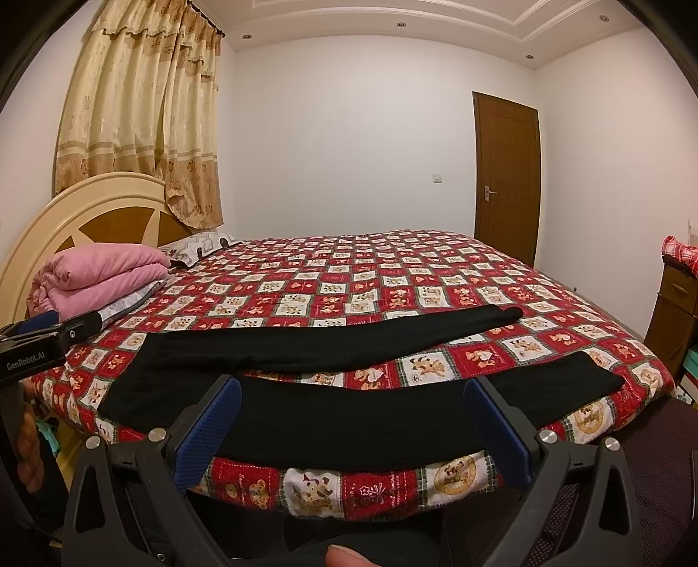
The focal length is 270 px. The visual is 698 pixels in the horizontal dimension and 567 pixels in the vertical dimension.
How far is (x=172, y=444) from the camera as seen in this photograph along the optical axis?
0.065m

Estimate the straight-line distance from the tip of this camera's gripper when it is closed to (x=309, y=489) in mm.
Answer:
225

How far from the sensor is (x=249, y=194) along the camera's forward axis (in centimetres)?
240.4

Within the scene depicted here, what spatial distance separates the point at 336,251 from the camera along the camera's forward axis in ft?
3.998

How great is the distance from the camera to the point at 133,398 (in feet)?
1.048

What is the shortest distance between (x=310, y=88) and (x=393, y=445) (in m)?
2.871

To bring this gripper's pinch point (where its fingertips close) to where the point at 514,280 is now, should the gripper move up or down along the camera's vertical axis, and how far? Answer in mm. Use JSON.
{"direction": "up", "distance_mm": 105}

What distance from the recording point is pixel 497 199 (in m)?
2.398

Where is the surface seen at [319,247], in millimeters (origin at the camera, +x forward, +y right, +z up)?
(1315, -160, 262)

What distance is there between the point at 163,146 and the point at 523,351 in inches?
74.49

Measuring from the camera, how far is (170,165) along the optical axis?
1279mm

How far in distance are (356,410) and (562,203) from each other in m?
2.988

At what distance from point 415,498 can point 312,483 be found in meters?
0.118

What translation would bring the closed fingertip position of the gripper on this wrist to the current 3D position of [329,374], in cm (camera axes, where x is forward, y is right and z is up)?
(30.1, -3.8, -8.5)

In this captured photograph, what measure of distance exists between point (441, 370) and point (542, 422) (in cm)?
18.7

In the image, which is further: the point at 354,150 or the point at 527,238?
the point at 527,238

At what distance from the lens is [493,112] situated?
201.3 centimetres

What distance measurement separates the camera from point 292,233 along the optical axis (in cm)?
257.1

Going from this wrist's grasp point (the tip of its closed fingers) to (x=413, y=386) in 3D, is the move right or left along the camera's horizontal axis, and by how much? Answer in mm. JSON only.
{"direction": "right", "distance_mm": 89}

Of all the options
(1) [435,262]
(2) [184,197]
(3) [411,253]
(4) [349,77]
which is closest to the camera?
(1) [435,262]

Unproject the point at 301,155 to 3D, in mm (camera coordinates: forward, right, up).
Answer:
(2273, -484, 1386)

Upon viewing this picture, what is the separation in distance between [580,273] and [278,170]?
3.123 meters

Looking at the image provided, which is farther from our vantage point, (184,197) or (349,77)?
(349,77)

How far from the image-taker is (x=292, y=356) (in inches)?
17.71

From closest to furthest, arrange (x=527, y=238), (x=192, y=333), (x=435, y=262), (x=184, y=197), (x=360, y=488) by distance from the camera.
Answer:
(x=360, y=488) < (x=192, y=333) < (x=435, y=262) < (x=184, y=197) < (x=527, y=238)

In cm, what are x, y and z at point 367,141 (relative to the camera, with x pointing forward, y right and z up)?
(223.1, 14.5, 151.3)

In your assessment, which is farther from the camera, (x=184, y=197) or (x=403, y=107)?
(x=403, y=107)
